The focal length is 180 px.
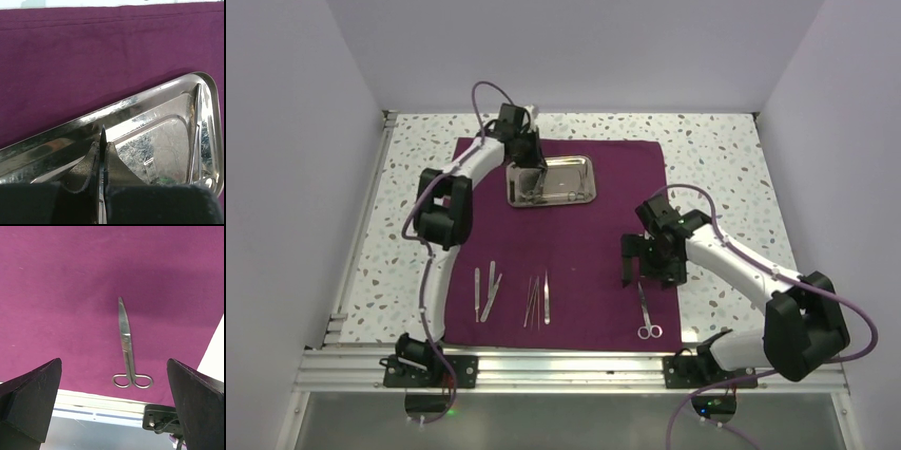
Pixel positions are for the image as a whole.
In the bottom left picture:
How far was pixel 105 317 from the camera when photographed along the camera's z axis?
0.595 feet

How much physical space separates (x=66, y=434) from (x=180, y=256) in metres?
0.41

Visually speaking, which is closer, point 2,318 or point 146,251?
point 146,251

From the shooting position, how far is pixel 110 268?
0.15 metres

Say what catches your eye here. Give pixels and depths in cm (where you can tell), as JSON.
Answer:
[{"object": "cloth", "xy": [56, 282], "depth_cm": 16.5}, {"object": "ring-handled clamp", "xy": [127, 348]}]

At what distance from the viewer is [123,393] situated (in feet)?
0.86

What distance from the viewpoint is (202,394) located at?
8.8cm

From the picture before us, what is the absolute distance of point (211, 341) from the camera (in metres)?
0.18

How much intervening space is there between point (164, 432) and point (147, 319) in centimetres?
23.1

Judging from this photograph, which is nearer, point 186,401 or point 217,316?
point 186,401

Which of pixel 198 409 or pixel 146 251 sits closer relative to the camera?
pixel 198 409

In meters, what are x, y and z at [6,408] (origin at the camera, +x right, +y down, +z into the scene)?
(-0.043, 0.029, 0.075)

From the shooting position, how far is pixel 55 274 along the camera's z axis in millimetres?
160

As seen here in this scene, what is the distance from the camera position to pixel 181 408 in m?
0.12

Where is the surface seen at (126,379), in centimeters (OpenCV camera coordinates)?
(1.9, 5.4, 24.0)

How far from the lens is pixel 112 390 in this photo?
261mm

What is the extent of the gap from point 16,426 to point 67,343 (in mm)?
136
